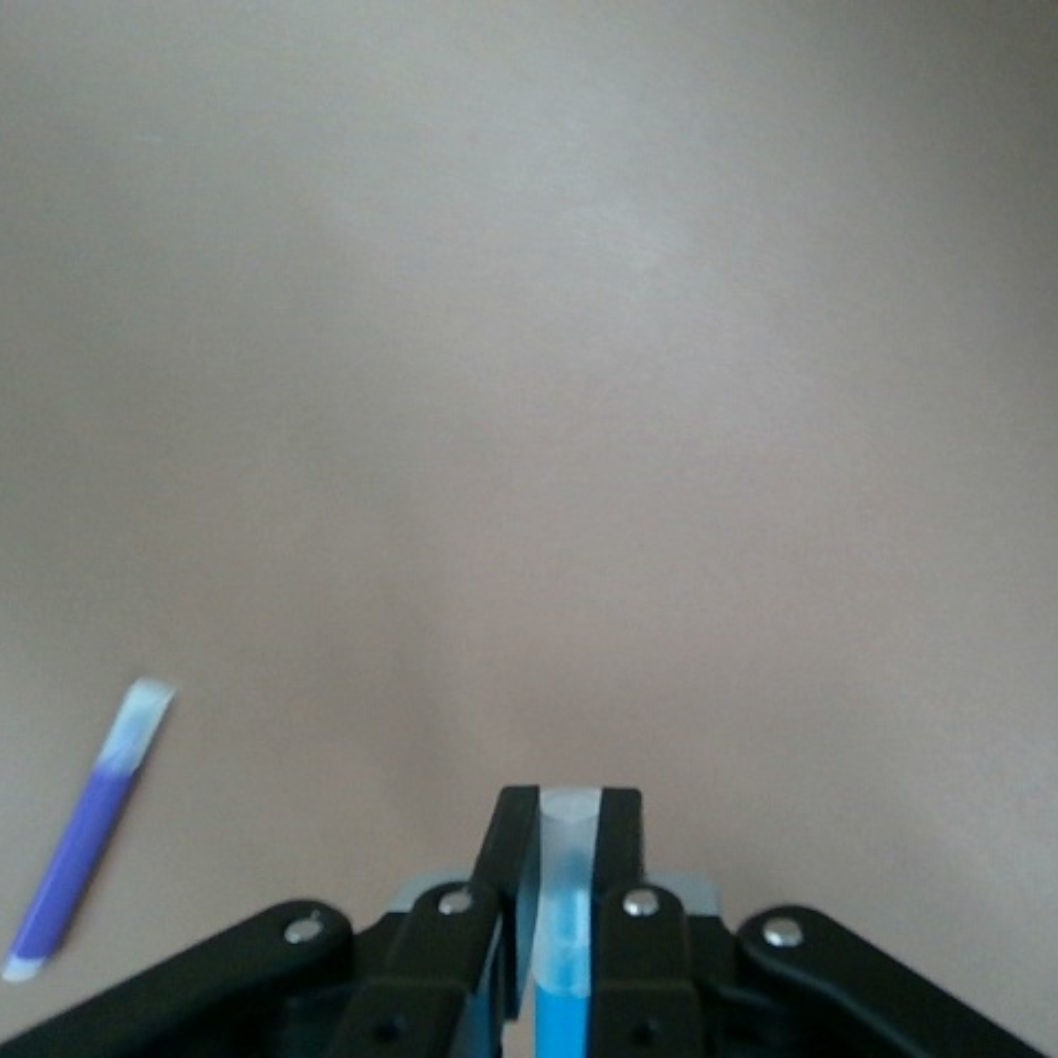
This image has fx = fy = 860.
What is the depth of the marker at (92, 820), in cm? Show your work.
Physical size ≈ 14.0 cm
Edge pixels: (20, 979), (156, 682)
Size in pixels = √((156 - 20)² + (979 - 682)²) = 327 px
Distance from the camera = focal length × physical size / size in pixels = 860 × 14.0 / 327 = 36.8 cm
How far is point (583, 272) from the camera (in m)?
0.328
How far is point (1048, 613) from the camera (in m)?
0.309
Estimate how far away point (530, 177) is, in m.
0.330
